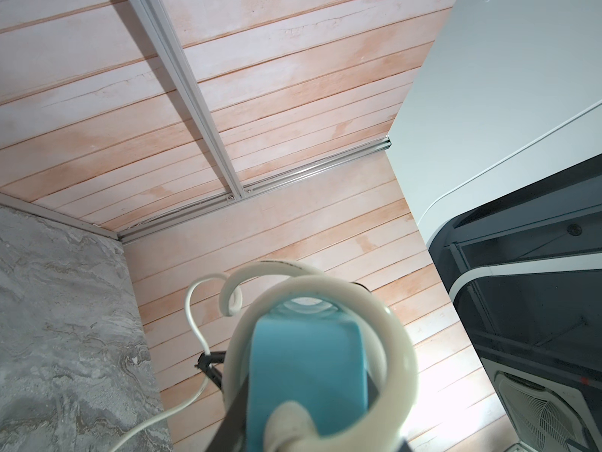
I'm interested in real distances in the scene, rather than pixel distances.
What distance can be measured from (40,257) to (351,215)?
30.14 inches

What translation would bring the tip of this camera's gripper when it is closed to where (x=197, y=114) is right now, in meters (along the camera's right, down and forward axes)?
(-0.181, -0.231, 0.352)

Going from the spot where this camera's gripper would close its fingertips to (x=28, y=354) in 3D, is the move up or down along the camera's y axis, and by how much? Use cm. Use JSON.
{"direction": "down", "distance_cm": 13.2}

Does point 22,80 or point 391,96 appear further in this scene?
point 391,96

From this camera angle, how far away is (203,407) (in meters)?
0.725

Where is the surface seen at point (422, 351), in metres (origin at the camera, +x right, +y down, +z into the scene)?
(0.392, 0.380, 0.791)

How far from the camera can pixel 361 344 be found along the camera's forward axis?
75 millimetres

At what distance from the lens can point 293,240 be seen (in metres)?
0.843

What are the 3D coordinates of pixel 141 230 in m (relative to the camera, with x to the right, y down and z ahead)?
(-0.483, 0.014, 0.789)

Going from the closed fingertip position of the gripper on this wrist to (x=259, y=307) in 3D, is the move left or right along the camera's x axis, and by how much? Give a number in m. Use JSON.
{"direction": "left", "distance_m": 0.019}

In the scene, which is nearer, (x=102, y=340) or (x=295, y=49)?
(x=295, y=49)

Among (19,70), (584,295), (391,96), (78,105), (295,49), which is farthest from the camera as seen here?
(584,295)

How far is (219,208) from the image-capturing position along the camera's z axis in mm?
840

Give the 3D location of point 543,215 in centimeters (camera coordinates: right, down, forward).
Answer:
(185.4, -7.7, 185.4)

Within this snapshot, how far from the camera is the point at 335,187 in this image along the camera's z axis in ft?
2.912

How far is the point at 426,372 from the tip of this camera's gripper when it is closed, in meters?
0.876

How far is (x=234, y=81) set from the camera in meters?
0.480

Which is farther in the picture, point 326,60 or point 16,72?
point 326,60

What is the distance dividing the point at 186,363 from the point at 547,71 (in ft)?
6.235

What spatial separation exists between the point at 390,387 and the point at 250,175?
770 mm

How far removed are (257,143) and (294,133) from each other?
104 mm

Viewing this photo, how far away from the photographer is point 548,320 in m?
2.340

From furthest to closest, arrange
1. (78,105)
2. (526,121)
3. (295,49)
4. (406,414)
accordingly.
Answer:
(526,121) → (295,49) → (78,105) → (406,414)

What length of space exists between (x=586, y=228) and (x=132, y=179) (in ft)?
9.489

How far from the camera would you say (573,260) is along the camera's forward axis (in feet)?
4.596

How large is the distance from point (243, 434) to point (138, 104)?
516 mm

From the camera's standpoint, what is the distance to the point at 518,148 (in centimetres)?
144.5
